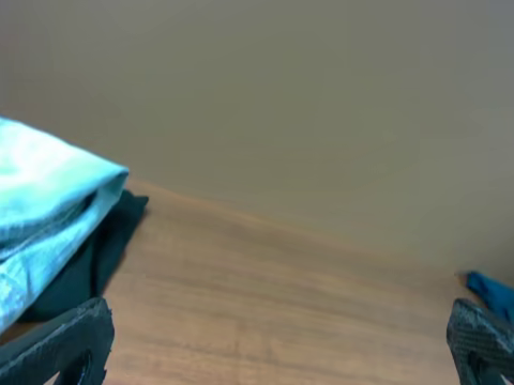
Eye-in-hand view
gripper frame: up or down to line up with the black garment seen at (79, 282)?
down
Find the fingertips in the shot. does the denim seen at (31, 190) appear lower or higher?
higher
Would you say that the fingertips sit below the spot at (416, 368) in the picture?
no
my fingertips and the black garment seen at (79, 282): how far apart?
~30.1cm
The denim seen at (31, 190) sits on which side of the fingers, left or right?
left
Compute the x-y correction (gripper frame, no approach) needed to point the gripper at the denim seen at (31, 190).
25.3cm to the left, 7.8cm down
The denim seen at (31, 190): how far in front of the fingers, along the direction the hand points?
~24.1cm
